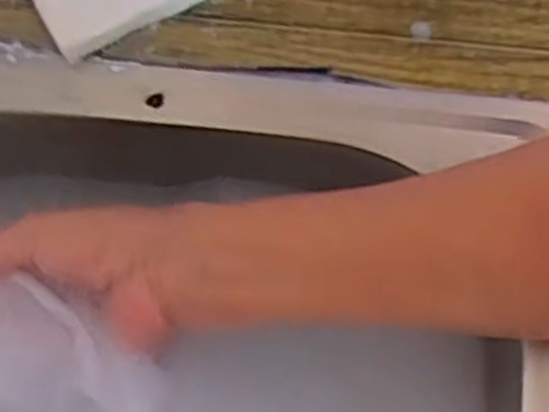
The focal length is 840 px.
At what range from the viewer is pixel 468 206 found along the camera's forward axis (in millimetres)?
334

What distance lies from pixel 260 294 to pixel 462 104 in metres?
0.135

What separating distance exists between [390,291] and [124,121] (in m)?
0.161

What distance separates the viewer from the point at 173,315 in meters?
0.375

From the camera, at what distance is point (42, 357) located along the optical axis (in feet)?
1.278

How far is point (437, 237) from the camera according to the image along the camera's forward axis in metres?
0.333

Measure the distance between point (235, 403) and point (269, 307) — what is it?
0.230 feet

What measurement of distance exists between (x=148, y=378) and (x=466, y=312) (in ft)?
0.518

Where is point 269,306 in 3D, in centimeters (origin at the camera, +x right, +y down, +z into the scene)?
(-0.2, 4.4, 36.5)

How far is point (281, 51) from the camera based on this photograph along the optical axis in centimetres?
42.6

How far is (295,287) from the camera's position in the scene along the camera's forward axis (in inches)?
14.05

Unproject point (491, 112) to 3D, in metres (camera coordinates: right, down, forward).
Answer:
(0.103, -0.044, 0.399)

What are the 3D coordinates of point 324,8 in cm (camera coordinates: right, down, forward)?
(2.6, -9.8, 43.4)

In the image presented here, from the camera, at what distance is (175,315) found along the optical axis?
375 millimetres

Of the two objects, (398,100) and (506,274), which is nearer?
(506,274)

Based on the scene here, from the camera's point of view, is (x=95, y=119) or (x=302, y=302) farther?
(x=95, y=119)

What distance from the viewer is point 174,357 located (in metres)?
0.406

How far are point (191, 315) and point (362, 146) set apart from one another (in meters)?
0.115

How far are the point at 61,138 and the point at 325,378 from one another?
178 mm

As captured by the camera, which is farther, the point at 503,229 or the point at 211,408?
the point at 211,408

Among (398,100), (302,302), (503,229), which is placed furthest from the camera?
(398,100)

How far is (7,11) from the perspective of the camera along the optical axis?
43.9cm

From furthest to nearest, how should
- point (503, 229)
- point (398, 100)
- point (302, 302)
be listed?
point (398, 100)
point (302, 302)
point (503, 229)
